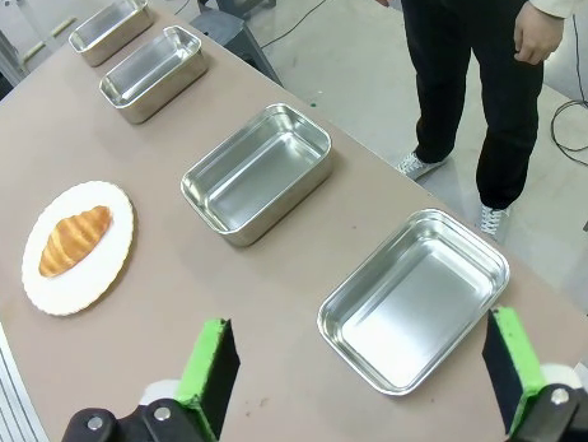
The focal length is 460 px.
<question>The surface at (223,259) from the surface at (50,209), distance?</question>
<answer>Approximately 34.5 centimeters.</answer>
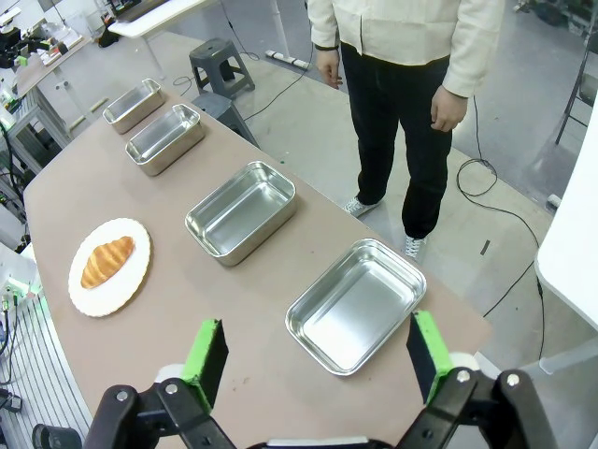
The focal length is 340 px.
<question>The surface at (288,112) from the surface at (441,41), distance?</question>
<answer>Approximately 161.4 centimeters.</answer>
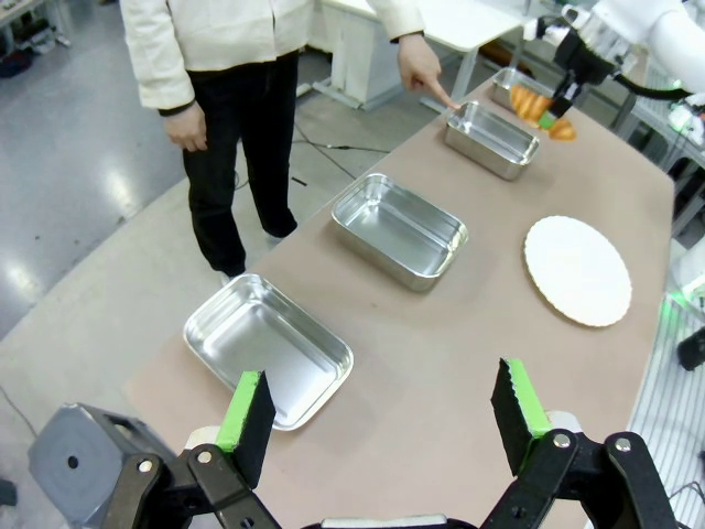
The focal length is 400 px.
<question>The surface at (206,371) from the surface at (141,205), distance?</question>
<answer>Approximately 156.2 centimeters.</answer>
